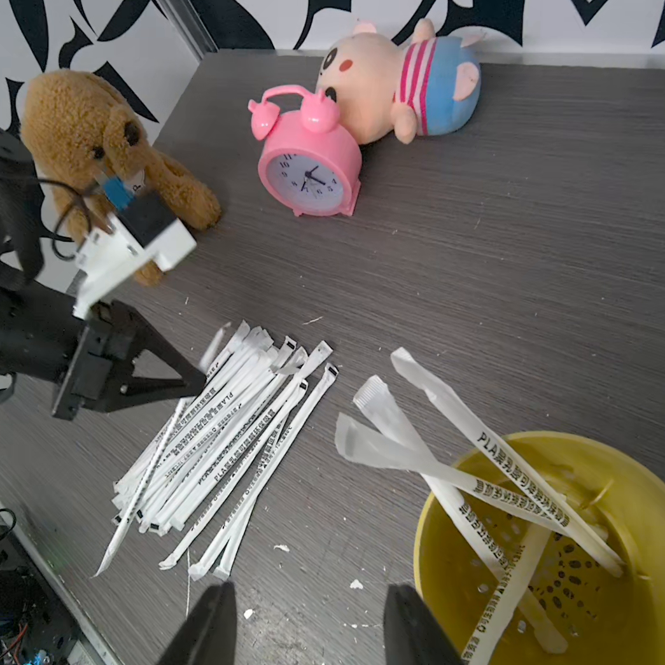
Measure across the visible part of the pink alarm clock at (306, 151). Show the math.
True size ≈ 9.8 cm
Edges: (260, 159), (357, 143)
Size in the image = √((357 − 260)² + (159 − 143)²) = 98 px
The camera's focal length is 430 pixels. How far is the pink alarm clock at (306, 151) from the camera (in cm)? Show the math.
Distance from the camera = focal length × true size ÷ size in the image = 430 × 9.8 ÷ 98 = 43.0 cm
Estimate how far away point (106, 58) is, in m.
0.65
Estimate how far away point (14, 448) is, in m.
0.60
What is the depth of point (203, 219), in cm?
55.5
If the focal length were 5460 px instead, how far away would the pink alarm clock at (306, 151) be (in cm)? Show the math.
Distance from the camera = focal length × true size ÷ size in the image = 5460 × 9.8 ÷ 98 = 546.0 cm
